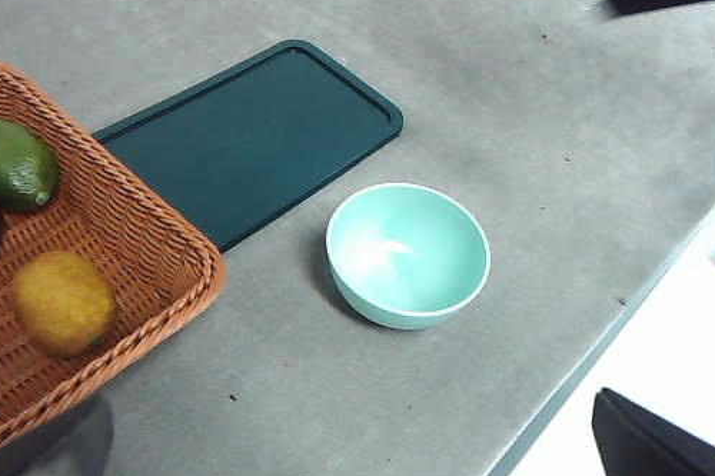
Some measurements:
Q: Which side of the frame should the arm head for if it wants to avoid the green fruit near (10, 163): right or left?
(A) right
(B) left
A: A
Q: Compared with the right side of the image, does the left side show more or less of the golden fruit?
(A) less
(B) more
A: B
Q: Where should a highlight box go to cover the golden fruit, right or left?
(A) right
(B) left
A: B
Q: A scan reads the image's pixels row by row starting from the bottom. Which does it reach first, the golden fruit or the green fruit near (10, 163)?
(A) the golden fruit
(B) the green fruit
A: A
